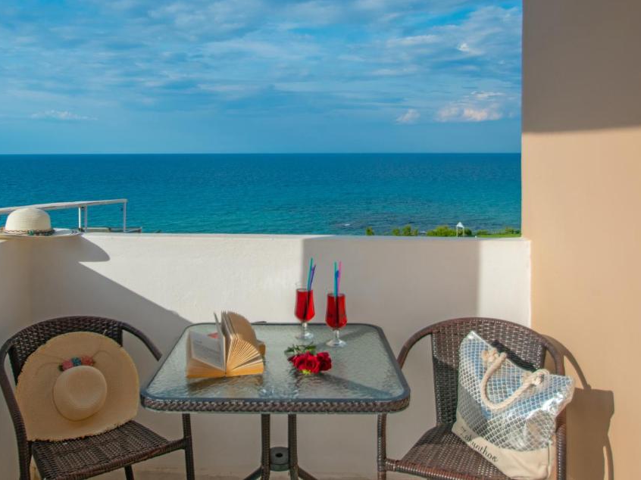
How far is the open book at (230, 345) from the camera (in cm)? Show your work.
Edge pixels: (186, 345), (265, 346)
True size ≈ 22.1 cm
Size in pixels = √((265 − 186)² + (346 − 345)²) = 79 px
Focal length ≈ 610 px
Depth = focal length × true size / size in pixels = 610 × 22.1 / 79 = 170.6 cm
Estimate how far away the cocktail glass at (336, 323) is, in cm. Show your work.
Edge pixels: (336, 293), (336, 346)
True size ≈ 16.7 cm
Size in pixels = 346 − 293 = 53 px
Depth = focal length × true size / size in pixels = 610 × 16.7 / 53 = 192.2 cm
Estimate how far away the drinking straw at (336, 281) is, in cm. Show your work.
Edge pixels: (336, 261), (336, 296)
True size ≈ 11.0 cm
Size in pixels = 296 − 261 = 35 px
Depth = focal length × true size / size in pixels = 610 × 11.0 / 35 = 191.7 cm
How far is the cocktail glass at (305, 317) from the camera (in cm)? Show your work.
Edge pixels: (304, 288), (304, 341)
True size ≈ 16.7 cm
Size in pixels = 341 − 288 = 53 px
Depth = focal length × true size / size in pixels = 610 × 16.7 / 53 = 192.2 cm
